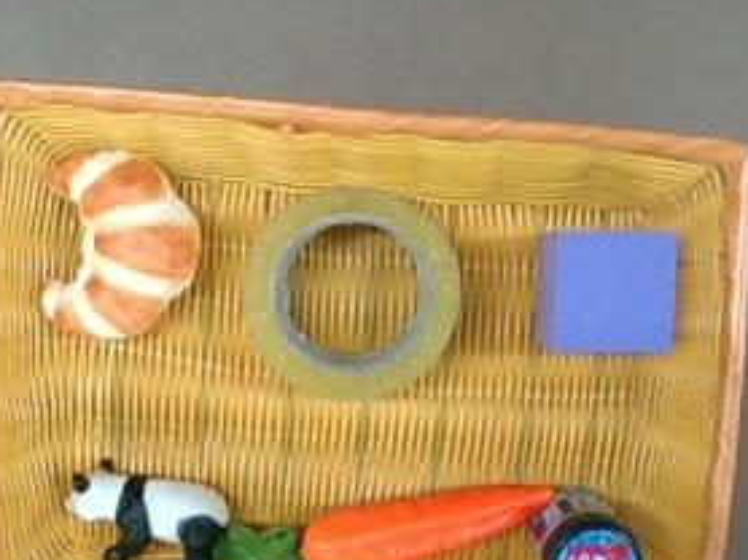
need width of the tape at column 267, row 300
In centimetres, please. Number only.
11.2
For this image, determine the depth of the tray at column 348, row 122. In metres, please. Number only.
0.515
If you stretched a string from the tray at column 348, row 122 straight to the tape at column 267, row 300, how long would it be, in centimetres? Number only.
9.7
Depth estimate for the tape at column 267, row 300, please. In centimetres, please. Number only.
53.6
